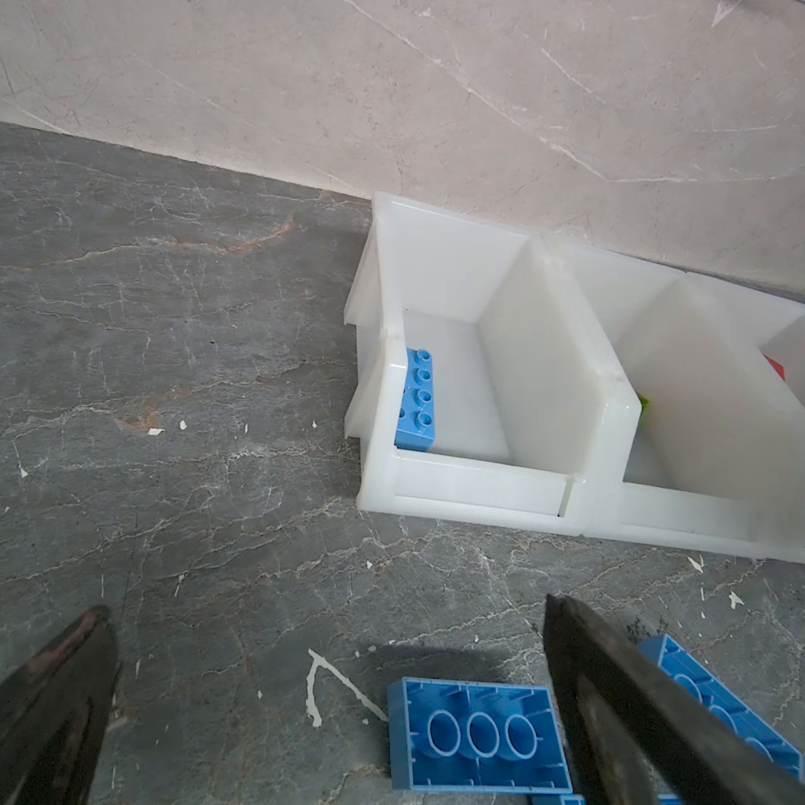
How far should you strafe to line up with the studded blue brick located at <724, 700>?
17.5 cm to the right.
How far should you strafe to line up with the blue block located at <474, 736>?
5.4 cm to the right.
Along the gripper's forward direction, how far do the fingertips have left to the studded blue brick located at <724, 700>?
5.8 cm.
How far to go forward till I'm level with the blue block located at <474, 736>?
3.6 cm.
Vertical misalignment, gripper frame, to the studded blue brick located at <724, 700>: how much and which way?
12.3 cm down.
